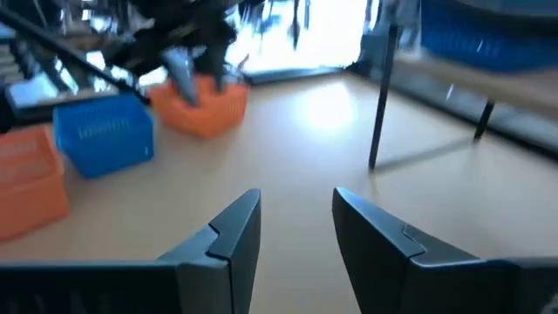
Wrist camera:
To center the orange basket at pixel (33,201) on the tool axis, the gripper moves 257 mm left and 85 mm down.
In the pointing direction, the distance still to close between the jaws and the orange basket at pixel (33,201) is 156 mm.
